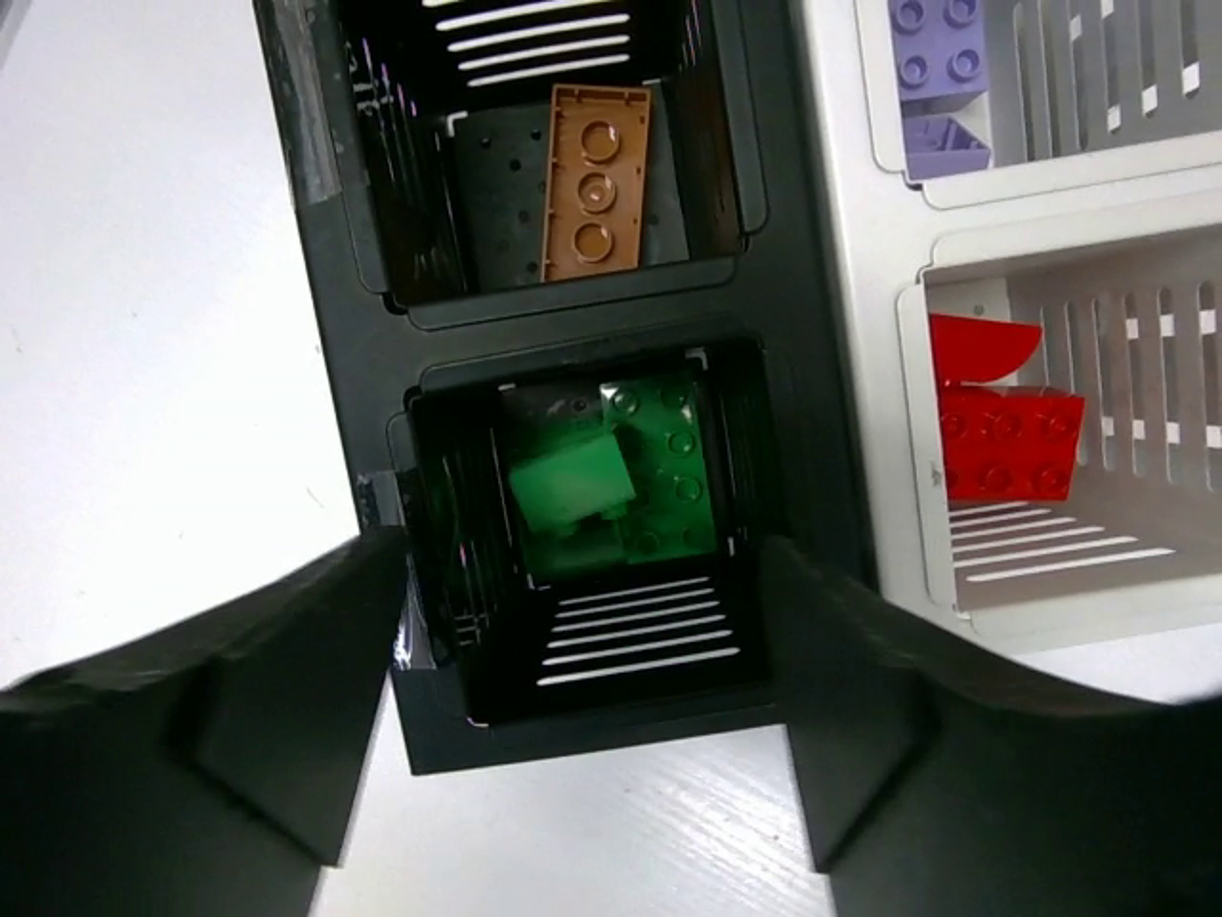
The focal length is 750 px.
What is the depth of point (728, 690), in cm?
16.5
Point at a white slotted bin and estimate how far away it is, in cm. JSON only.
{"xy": [1110, 77], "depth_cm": 19.6}
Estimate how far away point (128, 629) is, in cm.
30.3
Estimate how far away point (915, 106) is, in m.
0.24
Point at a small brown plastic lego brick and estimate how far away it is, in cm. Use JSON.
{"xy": [600, 123], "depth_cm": 24.2}
